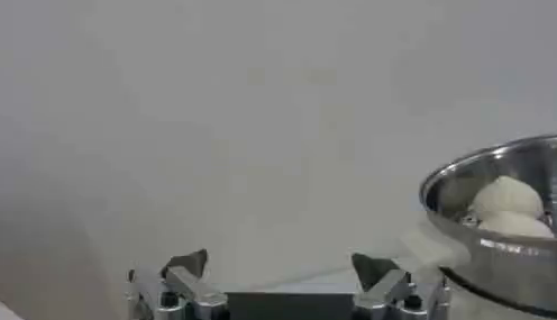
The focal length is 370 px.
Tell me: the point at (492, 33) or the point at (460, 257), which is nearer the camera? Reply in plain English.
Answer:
The nearer to the camera, of the point at (492, 33) and the point at (460, 257), is the point at (460, 257).
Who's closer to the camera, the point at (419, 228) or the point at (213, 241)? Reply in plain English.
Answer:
Of the point at (419, 228) and the point at (213, 241), the one in front from the camera's view is the point at (419, 228).
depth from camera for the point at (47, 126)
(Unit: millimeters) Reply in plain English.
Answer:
Seen from the camera, the point at (47, 126) lies at a depth of 689 millimeters.
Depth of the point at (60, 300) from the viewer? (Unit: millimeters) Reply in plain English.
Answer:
From the viewpoint of this photo, the point at (60, 300) is 783 millimeters away.
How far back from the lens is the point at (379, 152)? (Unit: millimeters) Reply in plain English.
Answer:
The camera depth at the point at (379, 152) is 688 millimeters.
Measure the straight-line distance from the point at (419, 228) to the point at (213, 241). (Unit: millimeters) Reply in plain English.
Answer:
The distance separating the point at (419, 228) and the point at (213, 241) is roughly 444 millimeters.
